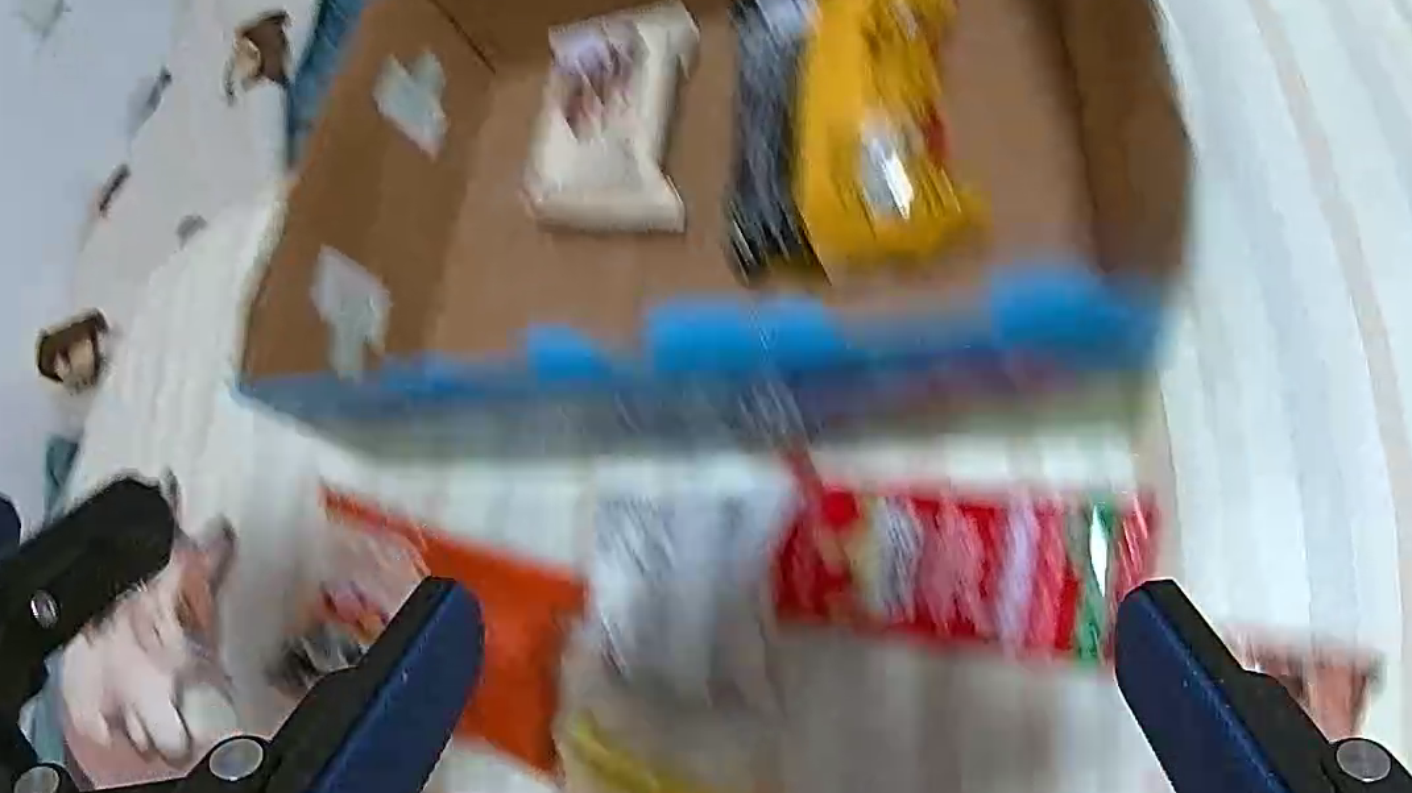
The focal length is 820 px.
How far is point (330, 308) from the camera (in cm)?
33.5
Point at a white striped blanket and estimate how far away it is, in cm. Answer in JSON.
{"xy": [1398, 423], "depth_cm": 23.8}
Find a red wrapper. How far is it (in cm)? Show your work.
Position in the image: (1017, 572)
Edge pixels: (960, 643), (967, 494)
Span in the image = √((967 − 960)² + (643 − 494)²) = 149 px
Real span ≈ 5.4 cm
Distance = focal length × real span ÷ span in the image = 820 × 5.4 ÷ 149 = 29.7 cm
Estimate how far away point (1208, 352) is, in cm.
27.3
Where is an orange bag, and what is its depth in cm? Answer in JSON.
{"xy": [380, 555], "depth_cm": 34.3}
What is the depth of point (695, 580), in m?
0.308
